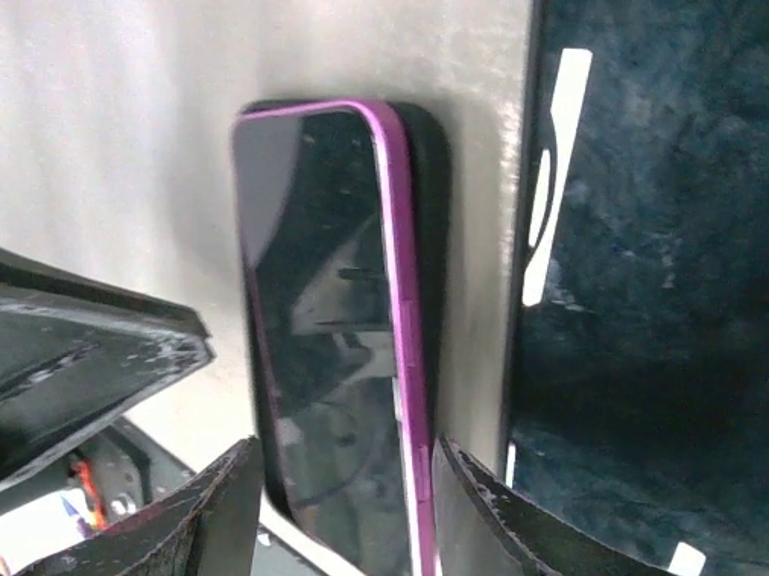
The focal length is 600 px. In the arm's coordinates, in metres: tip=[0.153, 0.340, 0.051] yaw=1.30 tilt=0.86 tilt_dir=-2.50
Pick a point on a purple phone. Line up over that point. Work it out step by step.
Purple phone: at (324, 166)
Where the gripper would land: (396, 424)
Gap right in the picture ≈ -0.023 m
Gap up in the picture ≈ 0.065 m
Picture right, in the arm's axes = (cos(yaw), sin(yaw)) = (cos(1.30), sin(1.30)) = (0.267, 0.964)
Picture up, in the arm's axes = (-sin(yaw), cos(yaw)) = (-0.964, 0.267)
Move = gap right · picture right + gap up · picture up = -0.023 · (0.267, 0.964) + 0.065 · (-0.964, 0.267) = (-0.069, -0.005) m
New position = tip + move = (0.153, 0.340) + (-0.069, -0.005) = (0.084, 0.335) m
Length of the move = √((-0.069)² + (-0.005)²) = 0.069 m
Lined up already (within 0.02 m)? 0.069 ≥ 0.02, so no
